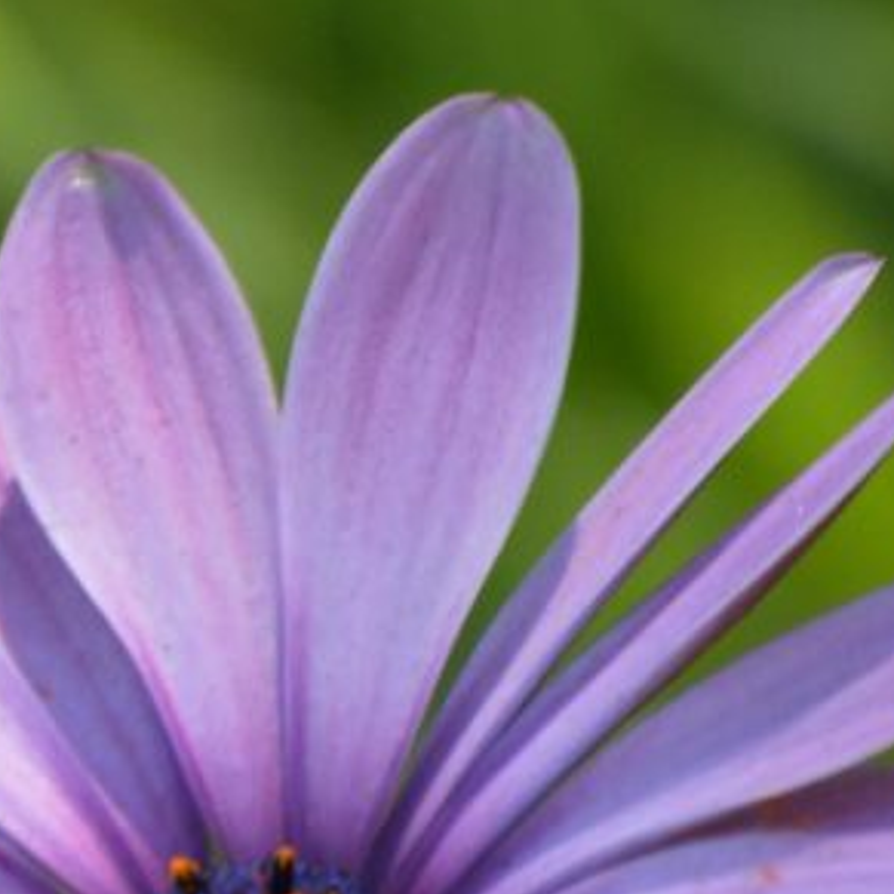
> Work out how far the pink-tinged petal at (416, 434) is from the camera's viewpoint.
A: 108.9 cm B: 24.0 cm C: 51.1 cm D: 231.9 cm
B
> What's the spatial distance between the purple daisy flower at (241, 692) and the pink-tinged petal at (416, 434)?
1.2 cm
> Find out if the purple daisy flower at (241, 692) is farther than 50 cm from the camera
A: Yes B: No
B
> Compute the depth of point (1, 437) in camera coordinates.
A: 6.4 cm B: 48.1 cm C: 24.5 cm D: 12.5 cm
C
